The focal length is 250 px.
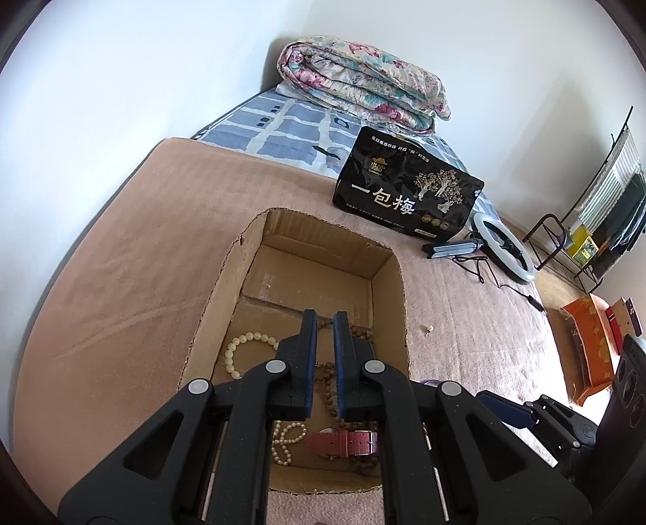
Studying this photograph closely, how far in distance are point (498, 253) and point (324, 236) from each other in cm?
45.6

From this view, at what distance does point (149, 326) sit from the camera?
198 mm

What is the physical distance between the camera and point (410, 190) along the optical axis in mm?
379

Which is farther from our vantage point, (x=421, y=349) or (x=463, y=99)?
(x=463, y=99)

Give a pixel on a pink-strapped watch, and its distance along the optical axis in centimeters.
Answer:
(343,442), 14.4 centimeters

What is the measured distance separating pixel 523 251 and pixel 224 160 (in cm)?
83.0

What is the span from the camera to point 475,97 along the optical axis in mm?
1116

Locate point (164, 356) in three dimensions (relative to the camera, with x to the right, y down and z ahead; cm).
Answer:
(-15.1, 9.6, 18.7)

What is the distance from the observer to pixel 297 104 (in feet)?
2.656

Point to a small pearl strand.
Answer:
(286, 440)

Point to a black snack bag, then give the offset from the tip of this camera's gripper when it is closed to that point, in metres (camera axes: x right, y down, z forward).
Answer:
(408,181), offset (0.136, -0.152, 0.241)

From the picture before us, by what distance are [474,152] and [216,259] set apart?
1761 millimetres

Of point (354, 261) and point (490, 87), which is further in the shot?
point (490, 87)

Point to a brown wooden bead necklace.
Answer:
(327,383)

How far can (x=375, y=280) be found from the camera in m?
0.317

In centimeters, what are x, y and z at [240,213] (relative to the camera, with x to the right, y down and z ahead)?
(-11.9, -5.9, 33.7)

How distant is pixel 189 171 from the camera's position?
356 millimetres

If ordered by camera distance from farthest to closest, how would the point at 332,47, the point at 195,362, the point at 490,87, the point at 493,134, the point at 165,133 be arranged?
1. the point at 493,134
2. the point at 490,87
3. the point at 332,47
4. the point at 165,133
5. the point at 195,362

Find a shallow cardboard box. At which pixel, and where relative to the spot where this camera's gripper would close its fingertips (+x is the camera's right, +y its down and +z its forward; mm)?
(387,258), offset (78, -30, 168)

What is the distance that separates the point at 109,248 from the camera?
0.744ft

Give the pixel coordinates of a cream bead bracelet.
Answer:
(242, 340)

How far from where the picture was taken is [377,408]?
0.065 meters

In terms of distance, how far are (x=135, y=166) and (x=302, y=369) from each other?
43.9cm
